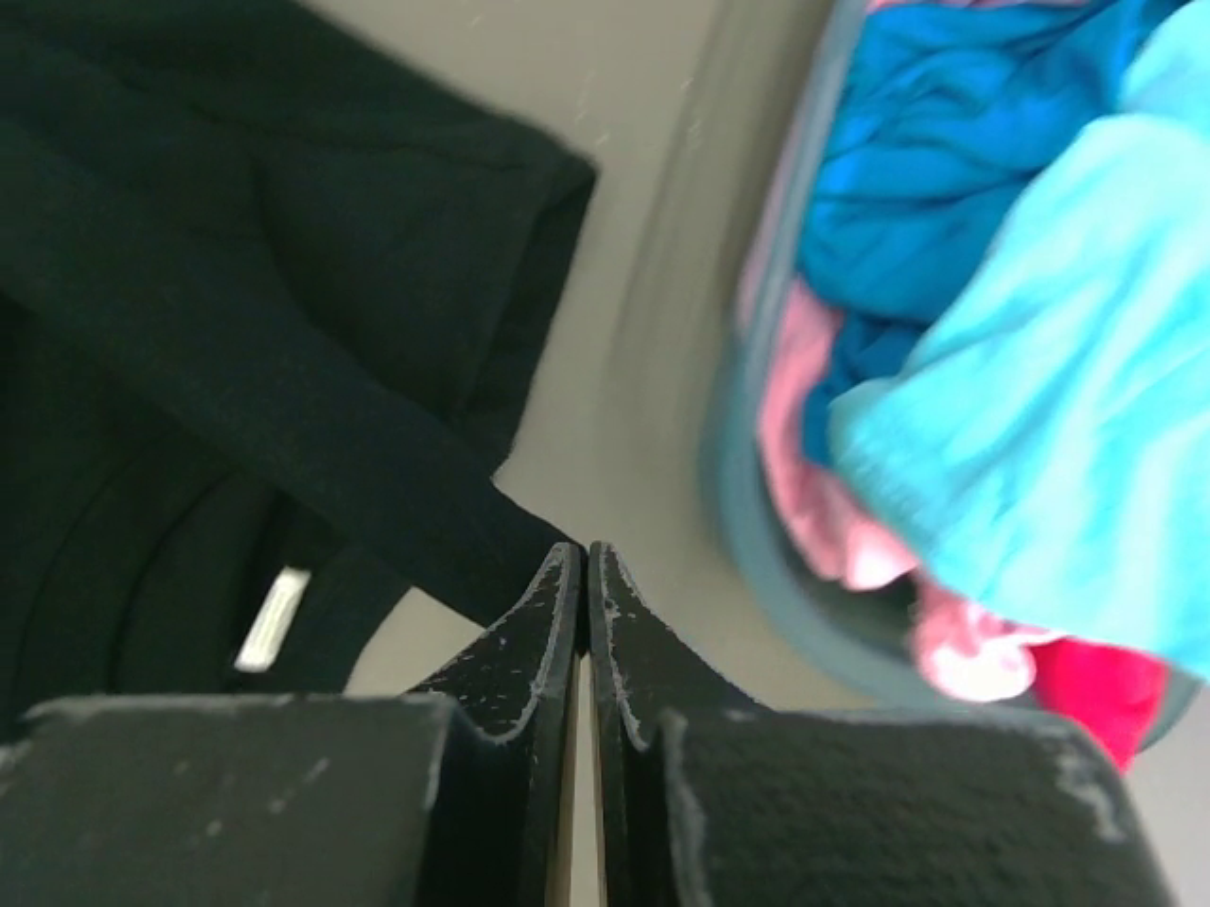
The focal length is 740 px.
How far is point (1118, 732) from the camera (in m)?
0.260
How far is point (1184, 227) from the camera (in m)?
0.211
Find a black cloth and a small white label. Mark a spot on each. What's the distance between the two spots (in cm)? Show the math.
Black cloth: at (284, 259), depth ≈ 24.2 cm
Small white label: at (258, 652), depth ≈ 23.1 cm
Gap across the image ≈ 12.7 cm
Depth gap = 24.2 − 23.1 = 1.1 cm
Total distance = √(gap across the image² + depth gap²) = √(12.7² + 1.1²) = 12.7 cm
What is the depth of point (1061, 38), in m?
0.294
